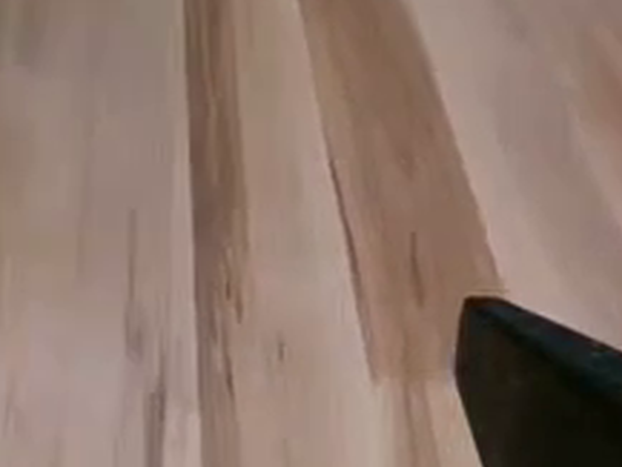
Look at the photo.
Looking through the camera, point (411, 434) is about 238 mm away.
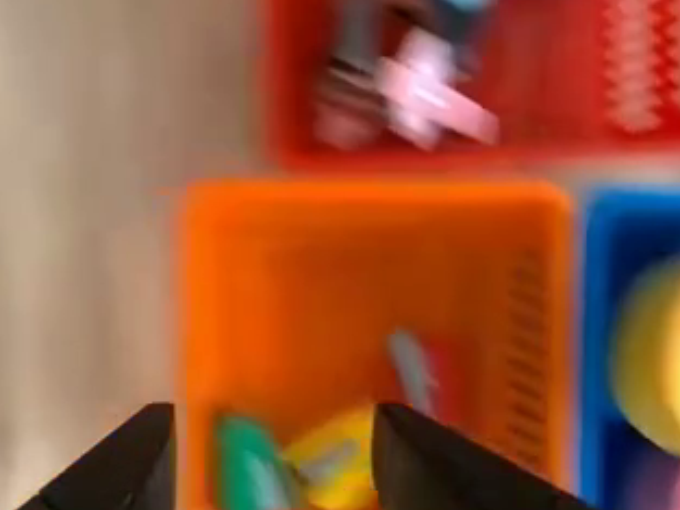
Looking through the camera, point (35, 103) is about 226 mm away.
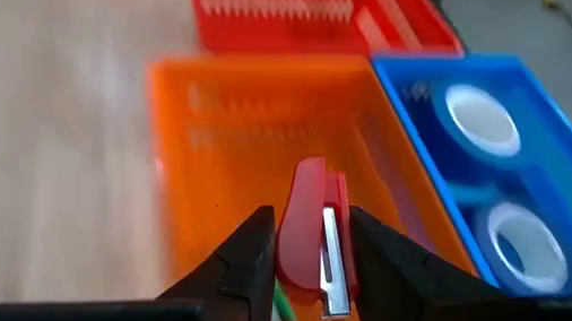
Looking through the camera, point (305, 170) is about 109 mm away.
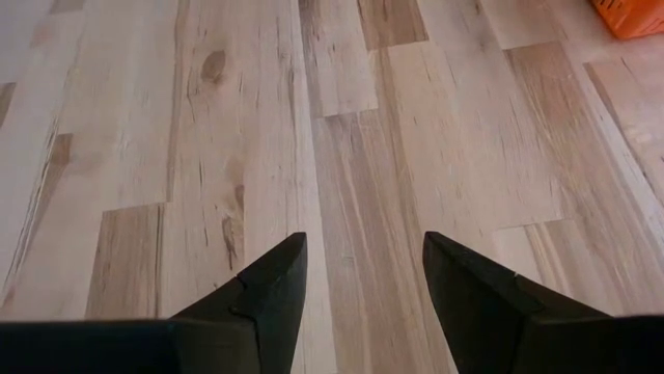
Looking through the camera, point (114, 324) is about 36 mm away.
